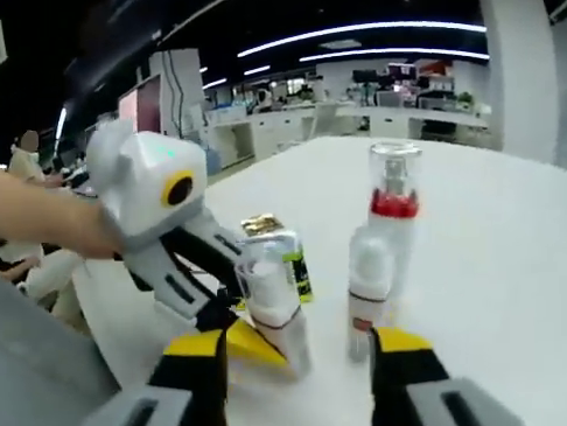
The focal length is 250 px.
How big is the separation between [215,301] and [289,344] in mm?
58

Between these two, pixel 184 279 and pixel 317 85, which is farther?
pixel 317 85

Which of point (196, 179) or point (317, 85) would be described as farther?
point (317, 85)

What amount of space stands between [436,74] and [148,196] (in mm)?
6715

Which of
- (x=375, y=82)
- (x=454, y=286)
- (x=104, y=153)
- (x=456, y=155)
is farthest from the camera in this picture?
(x=375, y=82)

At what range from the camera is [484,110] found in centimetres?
343.0

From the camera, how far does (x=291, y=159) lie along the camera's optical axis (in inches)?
33.17

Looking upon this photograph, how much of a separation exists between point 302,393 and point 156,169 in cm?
19.6

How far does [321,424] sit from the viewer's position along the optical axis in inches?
5.19

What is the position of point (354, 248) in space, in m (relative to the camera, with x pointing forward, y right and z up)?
(0.150, 0.045, -0.022)

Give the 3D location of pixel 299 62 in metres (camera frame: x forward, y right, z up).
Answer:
(5.015, 0.319, 3.578)

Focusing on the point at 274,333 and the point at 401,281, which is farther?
the point at 401,281

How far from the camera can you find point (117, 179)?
0.396 feet

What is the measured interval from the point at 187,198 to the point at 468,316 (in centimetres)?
28.2

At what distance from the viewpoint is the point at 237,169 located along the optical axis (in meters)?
3.491

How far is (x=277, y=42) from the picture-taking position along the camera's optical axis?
14.234 feet

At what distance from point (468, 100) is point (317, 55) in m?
3.581

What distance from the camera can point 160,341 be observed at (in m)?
0.225

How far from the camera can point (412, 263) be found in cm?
27.8

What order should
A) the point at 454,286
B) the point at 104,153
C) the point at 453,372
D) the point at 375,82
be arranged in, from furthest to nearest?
the point at 375,82 > the point at 454,286 > the point at 453,372 > the point at 104,153

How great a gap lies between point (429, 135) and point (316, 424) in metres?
3.370

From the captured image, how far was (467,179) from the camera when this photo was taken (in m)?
0.493

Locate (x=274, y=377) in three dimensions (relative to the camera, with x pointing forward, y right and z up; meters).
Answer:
(0.179, -0.010, -0.143)
